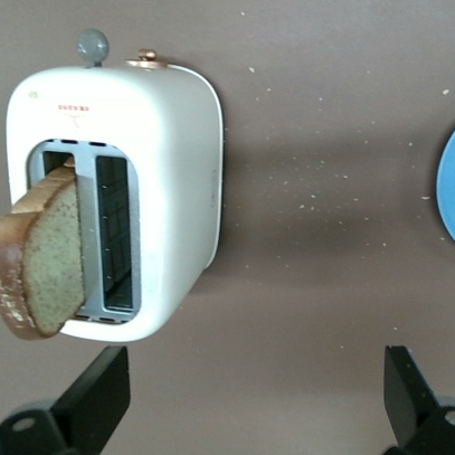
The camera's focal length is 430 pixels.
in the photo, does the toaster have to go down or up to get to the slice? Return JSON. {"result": "down"}
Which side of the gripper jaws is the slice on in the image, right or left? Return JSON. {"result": "left"}
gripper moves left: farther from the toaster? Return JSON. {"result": false}
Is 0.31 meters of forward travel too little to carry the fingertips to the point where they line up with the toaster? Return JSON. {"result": false}
